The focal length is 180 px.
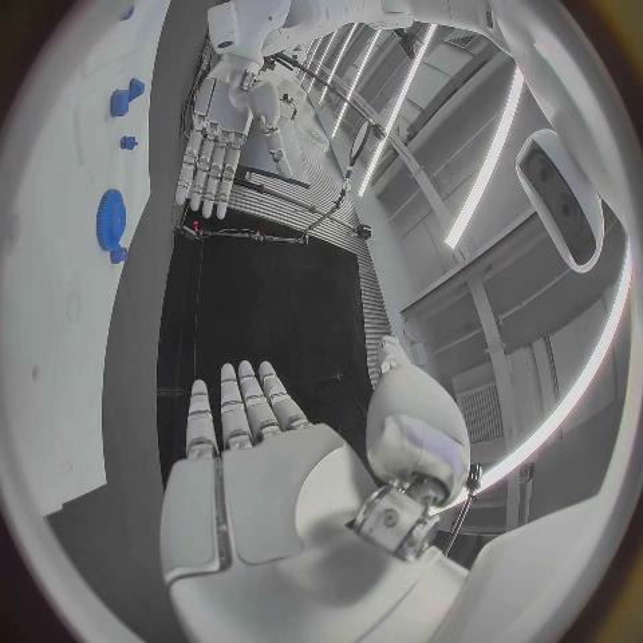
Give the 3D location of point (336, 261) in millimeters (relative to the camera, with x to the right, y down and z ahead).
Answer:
(164, -367, 1372)

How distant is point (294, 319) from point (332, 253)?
23.61 inches

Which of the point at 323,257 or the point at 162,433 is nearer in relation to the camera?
the point at 162,433

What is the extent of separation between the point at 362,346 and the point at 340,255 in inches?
24.00

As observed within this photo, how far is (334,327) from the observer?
1171 mm

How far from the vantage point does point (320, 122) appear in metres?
2.726

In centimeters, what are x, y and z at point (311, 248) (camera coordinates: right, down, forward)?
(-3.1, -41.3, 125.1)

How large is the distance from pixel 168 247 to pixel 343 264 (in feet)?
3.917

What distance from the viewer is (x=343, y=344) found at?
1.176 m

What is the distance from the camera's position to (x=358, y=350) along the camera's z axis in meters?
1.238

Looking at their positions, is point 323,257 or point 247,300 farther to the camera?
point 323,257

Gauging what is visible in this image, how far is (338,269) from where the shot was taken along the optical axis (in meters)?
1.349

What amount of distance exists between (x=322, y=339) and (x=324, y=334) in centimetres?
3.6

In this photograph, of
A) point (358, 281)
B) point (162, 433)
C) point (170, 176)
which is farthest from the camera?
point (358, 281)

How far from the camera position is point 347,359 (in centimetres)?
116.4

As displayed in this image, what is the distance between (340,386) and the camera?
3.525 feet

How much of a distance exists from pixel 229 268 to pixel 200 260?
161 mm

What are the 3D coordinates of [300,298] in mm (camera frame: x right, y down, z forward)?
(-90, -109, 1083)

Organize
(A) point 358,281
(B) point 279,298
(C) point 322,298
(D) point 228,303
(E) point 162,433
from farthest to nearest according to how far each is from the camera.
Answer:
(A) point 358,281 > (C) point 322,298 > (B) point 279,298 > (D) point 228,303 > (E) point 162,433

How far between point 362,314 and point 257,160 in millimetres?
1089

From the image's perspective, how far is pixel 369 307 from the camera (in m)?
1.484

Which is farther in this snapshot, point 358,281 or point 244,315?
point 358,281

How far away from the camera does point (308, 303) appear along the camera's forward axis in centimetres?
110.6
